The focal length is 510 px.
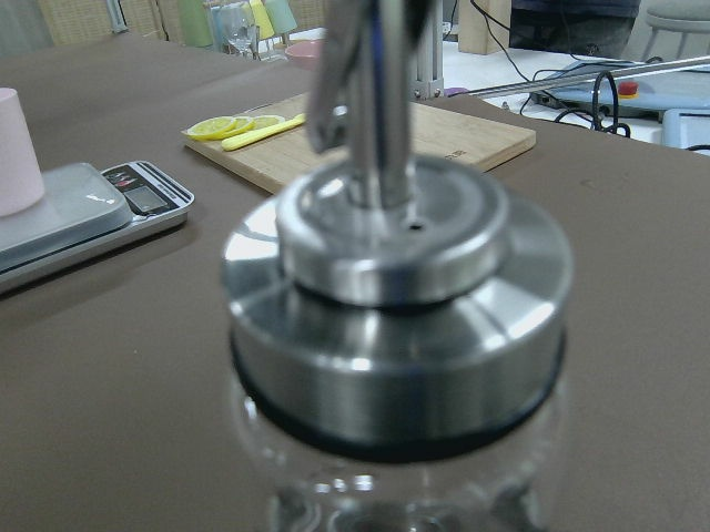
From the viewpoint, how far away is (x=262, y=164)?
1.651ft

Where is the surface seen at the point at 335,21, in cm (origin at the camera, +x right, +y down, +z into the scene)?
(-0.7, -8.2, 17.4)

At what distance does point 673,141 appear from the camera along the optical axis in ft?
2.248

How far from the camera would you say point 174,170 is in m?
0.558

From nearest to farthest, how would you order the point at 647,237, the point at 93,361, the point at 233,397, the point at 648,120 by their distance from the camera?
the point at 233,397 → the point at 93,361 → the point at 647,237 → the point at 648,120

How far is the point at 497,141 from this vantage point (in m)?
0.495

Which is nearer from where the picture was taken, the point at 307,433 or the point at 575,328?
the point at 307,433

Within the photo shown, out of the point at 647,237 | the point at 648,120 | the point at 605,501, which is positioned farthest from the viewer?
the point at 648,120

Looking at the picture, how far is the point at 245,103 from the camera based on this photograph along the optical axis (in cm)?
74.8

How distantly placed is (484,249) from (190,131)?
45.2cm

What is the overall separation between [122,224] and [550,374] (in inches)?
12.98

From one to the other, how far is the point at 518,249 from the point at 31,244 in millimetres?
337

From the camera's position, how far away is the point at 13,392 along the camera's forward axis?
0.960 ft

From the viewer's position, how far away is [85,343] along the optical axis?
0.325m

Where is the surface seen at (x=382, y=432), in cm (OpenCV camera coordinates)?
(1.1, 7.1, 21.6)

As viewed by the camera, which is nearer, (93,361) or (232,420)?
(232,420)

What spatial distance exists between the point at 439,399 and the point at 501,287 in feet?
0.252

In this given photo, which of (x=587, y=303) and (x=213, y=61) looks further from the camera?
(x=213, y=61)

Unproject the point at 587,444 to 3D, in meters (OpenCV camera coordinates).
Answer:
(0.104, 0.081, 0.230)

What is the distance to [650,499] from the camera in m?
0.207

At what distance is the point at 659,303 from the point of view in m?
0.305

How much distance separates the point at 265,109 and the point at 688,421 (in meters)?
0.565

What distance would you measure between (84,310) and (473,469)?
27.7 centimetres
